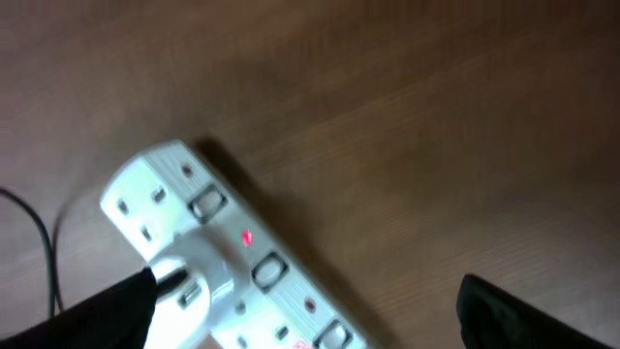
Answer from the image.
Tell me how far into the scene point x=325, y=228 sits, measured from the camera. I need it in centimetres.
Approximately 20.1 cm.
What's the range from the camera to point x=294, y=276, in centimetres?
Approximately 18.5 cm.
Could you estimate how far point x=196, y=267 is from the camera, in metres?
Approximately 0.151 m.
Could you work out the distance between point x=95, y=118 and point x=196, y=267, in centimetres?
Approximately 14.5 cm.
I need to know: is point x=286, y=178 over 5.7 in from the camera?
Yes.
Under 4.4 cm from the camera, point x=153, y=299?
No.
